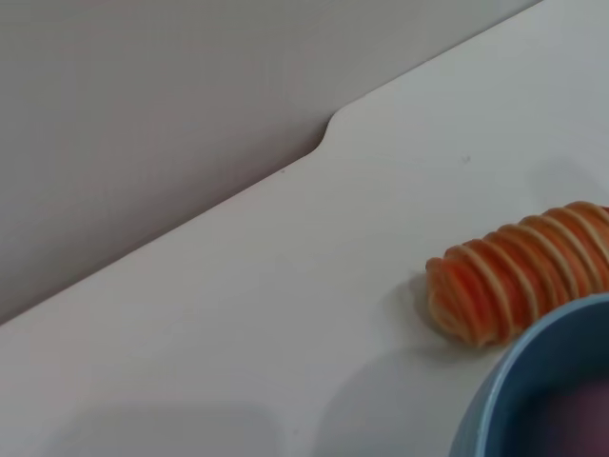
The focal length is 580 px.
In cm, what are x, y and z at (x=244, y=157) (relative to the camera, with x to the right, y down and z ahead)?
(-3.8, -5.2, 40.8)

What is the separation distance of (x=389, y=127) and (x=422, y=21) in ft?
0.311

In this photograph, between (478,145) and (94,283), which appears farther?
(478,145)

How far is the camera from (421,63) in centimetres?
50.9

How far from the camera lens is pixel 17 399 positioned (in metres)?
0.281

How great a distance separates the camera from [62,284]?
356 mm

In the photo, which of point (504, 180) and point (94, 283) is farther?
point (504, 180)

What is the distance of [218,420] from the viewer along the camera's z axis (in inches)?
11.13

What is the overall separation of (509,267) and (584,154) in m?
0.189

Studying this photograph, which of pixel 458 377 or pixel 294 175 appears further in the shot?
pixel 294 175

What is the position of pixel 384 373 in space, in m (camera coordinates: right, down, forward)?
(0.046, 0.075, 0.307)

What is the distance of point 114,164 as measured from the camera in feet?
1.070

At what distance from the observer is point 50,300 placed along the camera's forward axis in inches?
12.60

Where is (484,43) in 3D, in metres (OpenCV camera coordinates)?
(0.173, -0.174, 0.541)

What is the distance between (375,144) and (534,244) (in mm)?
149

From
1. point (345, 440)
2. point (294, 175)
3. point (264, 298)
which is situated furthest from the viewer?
point (294, 175)

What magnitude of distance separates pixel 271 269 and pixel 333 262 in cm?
3.9

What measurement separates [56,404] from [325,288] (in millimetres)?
153

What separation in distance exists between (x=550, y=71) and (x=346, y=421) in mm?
386

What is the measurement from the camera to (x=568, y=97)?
495mm

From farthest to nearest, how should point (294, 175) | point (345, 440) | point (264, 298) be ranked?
1. point (294, 175)
2. point (264, 298)
3. point (345, 440)

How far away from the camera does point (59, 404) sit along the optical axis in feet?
0.922

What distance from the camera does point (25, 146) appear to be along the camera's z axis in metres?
0.278
